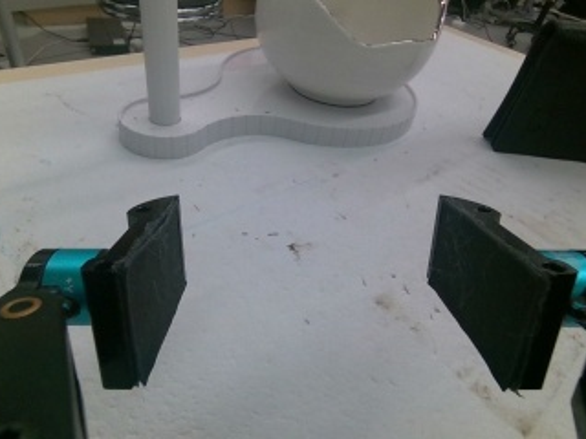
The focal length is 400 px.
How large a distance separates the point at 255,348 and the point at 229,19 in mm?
2745

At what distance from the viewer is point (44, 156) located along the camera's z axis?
231 millimetres

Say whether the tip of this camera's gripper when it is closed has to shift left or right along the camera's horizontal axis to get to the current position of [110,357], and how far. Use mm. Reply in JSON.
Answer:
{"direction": "left", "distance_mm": 38}

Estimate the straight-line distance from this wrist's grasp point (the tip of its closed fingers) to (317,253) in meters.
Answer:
0.094

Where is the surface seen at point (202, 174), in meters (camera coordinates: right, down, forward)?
(-0.056, -0.028, 0.242)

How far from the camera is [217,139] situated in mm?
270

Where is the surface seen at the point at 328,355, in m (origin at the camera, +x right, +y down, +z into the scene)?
(0.014, 0.056, 0.164)

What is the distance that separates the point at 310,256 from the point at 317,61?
0.466 feet

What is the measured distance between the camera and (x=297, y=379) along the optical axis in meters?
0.154

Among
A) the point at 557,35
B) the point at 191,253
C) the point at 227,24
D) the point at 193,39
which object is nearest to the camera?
the point at 191,253

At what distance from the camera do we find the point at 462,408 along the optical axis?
15.6cm

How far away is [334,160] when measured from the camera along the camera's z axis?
0.277 m

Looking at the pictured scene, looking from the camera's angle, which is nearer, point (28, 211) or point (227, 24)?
point (28, 211)

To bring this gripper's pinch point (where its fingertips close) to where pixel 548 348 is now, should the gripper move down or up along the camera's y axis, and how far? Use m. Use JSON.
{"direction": "down", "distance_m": 0.017}

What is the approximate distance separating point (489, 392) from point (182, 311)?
0.130 metres

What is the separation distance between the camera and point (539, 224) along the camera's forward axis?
0.258 meters

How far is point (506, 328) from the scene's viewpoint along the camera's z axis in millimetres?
83

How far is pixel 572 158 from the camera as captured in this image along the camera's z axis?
1.089 feet

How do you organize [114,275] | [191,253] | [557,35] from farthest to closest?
1. [557,35]
2. [191,253]
3. [114,275]

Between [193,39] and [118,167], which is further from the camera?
[193,39]

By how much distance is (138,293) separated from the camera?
7.6cm

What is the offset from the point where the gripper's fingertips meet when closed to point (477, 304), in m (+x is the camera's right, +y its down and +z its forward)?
(0.038, 0.012, -0.021)

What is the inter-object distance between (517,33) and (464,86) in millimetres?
3436

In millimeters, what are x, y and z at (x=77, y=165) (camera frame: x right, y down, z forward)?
(-128, -32, 230)

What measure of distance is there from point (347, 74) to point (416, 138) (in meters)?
0.086

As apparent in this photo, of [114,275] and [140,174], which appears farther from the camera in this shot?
[140,174]

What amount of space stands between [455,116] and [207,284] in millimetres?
289
